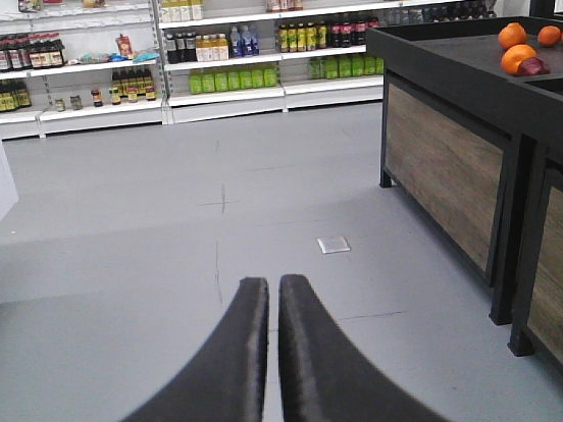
Could you estimate how far the spot at (489, 400) is from the camera? Tell me briefly. -> The estimated depth of the spot at (489, 400) from the camera is 1.31 metres.
Depth to the spot at (16, 361), please. Tell me briefly. -> Relative to the camera, the spot at (16, 361) sits at a depth of 1.56 metres.
If I'm looking through this camera, how far away is the dark wooden produce stand at (474, 154)? Tell me briefly. -> The camera is separated from the dark wooden produce stand at (474, 154) by 1.54 metres.
